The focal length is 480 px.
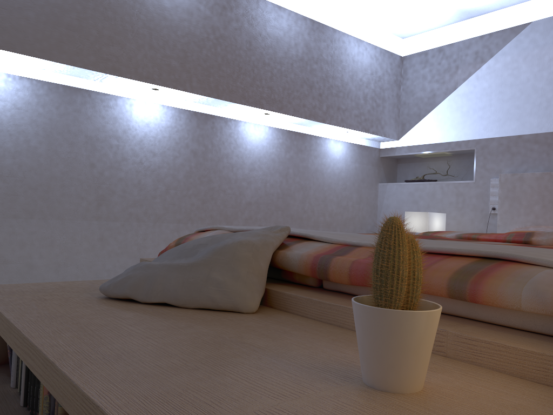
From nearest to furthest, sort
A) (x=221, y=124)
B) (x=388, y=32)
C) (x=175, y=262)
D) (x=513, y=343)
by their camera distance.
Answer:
(x=513, y=343)
(x=175, y=262)
(x=221, y=124)
(x=388, y=32)

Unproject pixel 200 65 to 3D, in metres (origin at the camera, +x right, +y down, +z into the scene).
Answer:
(-0.52, -0.97, 3.29)

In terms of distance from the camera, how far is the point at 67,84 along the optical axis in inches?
116

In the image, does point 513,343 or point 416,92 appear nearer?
point 513,343

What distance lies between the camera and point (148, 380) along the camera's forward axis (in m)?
0.74

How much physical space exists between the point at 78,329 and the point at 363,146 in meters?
4.01

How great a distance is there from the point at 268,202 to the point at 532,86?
2287 millimetres

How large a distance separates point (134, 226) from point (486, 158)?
114 inches

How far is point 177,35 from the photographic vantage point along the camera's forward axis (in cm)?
317

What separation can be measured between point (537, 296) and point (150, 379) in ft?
2.35

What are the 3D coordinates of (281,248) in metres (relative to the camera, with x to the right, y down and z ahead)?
(0.01, 0.13, 1.55)

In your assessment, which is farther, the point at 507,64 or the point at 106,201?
the point at 507,64

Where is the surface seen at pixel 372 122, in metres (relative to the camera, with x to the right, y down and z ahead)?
(0.89, -0.79, 4.46)

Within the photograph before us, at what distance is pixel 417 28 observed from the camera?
14.7ft

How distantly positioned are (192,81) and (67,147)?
91cm

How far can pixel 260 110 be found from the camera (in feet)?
12.1

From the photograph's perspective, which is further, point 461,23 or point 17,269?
point 461,23

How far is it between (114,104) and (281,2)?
5.13ft

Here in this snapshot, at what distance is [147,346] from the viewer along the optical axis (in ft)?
3.04

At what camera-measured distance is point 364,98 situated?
439cm

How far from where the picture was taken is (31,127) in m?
2.82

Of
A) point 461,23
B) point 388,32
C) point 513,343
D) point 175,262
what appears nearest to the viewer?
point 513,343

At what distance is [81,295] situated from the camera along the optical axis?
1419 mm
